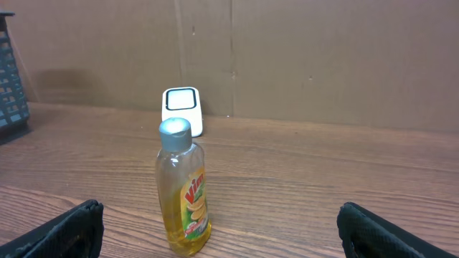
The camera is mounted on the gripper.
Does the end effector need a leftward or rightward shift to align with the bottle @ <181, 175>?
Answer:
Left.
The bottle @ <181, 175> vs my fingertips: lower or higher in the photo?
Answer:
Higher.
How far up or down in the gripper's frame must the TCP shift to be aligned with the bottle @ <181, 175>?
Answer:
0.069 m down.
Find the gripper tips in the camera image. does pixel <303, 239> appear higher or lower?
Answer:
Lower.
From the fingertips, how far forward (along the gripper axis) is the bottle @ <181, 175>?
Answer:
0.120 m.
